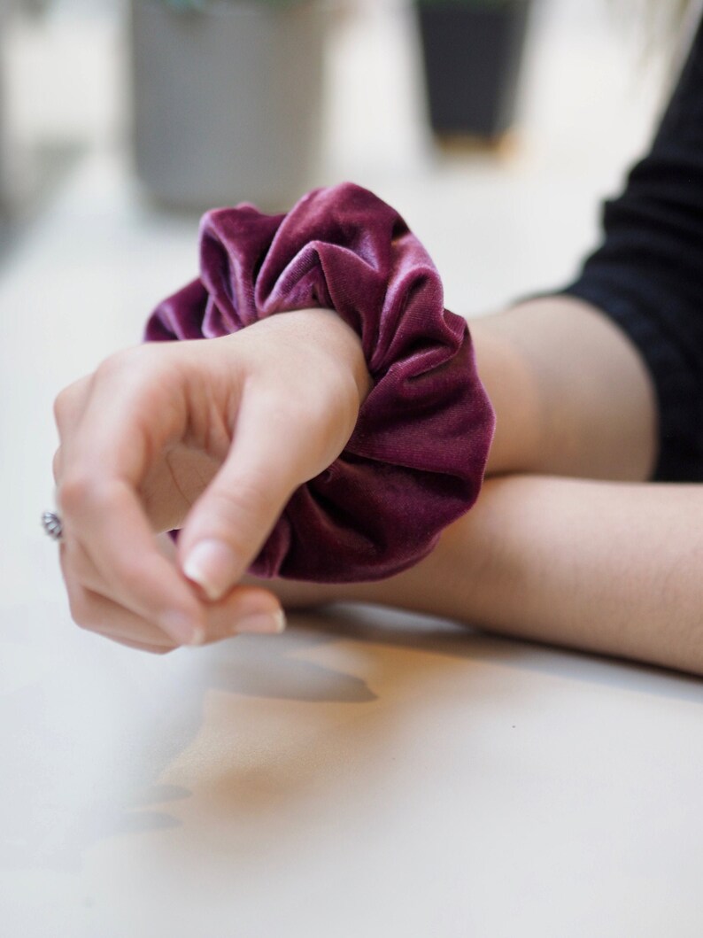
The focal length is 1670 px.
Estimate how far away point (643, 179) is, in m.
0.69
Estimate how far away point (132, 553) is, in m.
0.38
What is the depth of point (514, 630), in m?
0.53
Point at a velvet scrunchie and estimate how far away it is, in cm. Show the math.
Pixel: (404, 368)
Edges: (294, 205), (418, 557)
Size in pixels = sqrt((418 - 294)^2 + (557 - 205)^2) = 373 px
Physical size: about 10.8 cm
Distance = focal length * physical size / size in pixels = 1670 * 10.8 / 373 = 48.4 cm
